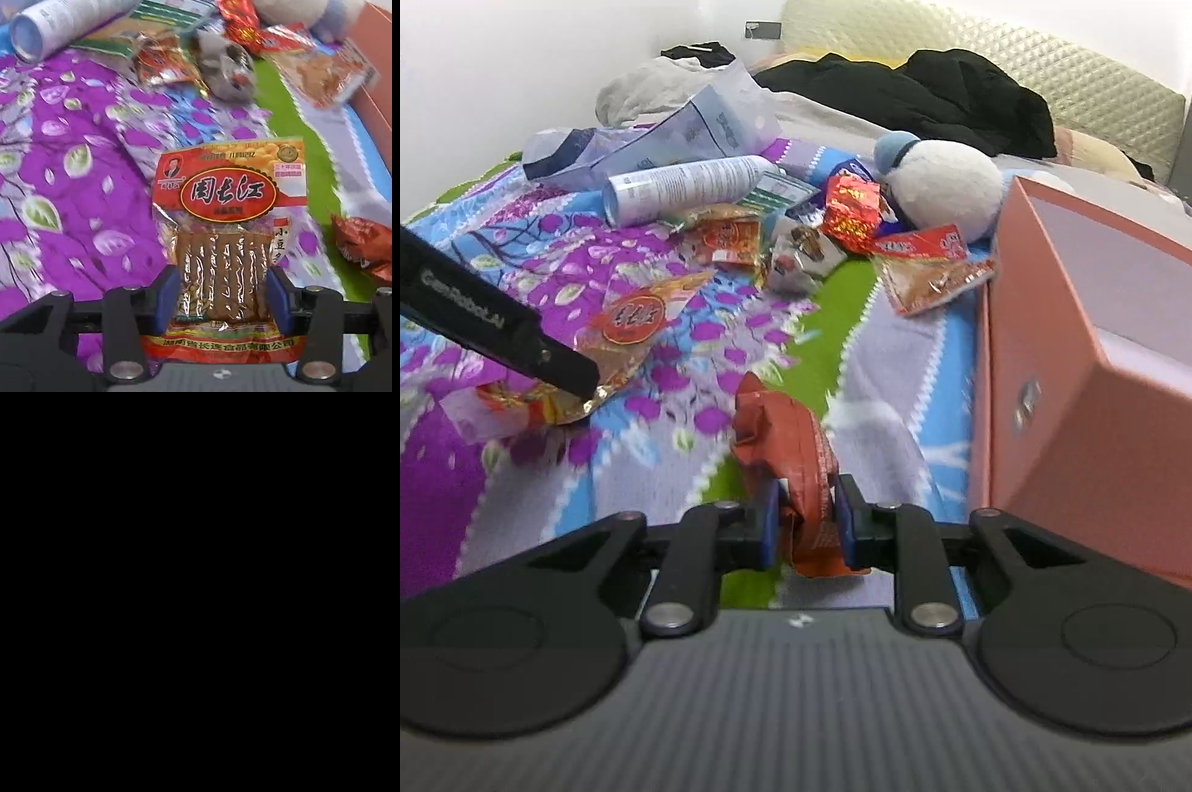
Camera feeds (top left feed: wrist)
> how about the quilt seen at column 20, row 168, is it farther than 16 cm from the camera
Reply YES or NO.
YES.
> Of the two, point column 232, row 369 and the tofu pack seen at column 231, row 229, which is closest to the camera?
Point column 232, row 369.
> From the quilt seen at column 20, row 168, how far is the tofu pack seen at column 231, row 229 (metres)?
About 0.150 m.
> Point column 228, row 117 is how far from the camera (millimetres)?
About 304 mm.
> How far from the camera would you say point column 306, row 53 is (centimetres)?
About 40.8 cm.
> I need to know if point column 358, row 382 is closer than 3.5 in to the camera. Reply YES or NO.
YES.
